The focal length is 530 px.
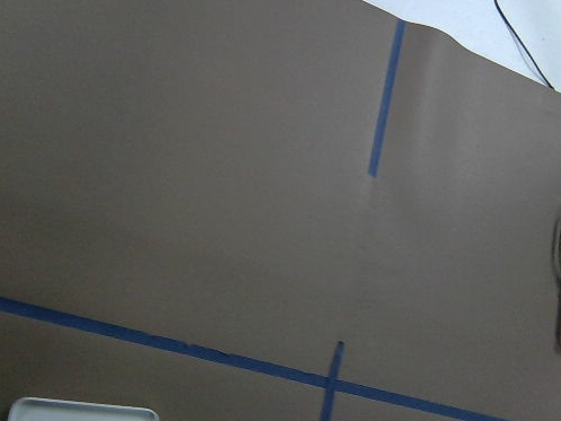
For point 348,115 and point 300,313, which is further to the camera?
point 348,115

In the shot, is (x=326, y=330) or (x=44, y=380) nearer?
(x=44, y=380)

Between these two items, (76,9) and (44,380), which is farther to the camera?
(76,9)

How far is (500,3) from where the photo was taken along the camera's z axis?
778 mm

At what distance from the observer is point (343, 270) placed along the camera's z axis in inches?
19.76

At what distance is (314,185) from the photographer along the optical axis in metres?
0.511

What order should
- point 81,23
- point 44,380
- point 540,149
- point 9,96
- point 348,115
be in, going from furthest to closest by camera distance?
point 540,149 > point 348,115 > point 81,23 > point 9,96 > point 44,380

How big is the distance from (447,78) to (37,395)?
0.504m

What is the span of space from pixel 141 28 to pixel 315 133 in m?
0.190

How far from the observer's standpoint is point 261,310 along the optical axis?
47.1 centimetres

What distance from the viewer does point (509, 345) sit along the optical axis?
0.540m

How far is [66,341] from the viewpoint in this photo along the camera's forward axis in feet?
1.380

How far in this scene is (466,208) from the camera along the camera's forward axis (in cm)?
55.8

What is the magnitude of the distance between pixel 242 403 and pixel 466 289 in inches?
10.04

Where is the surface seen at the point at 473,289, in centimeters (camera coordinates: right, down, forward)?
(20.1, 8.2, 54.0)

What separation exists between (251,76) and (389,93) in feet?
0.504

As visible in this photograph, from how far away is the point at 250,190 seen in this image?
0.490 meters

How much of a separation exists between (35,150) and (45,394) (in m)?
0.193

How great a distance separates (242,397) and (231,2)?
374mm

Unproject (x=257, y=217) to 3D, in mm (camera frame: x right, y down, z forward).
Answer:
(-21, 6, 487)

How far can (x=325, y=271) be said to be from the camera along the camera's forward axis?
19.53 inches

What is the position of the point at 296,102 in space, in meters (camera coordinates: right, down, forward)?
(0.016, -0.109, 0.523)

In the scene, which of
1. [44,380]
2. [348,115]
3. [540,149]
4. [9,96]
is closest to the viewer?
[44,380]
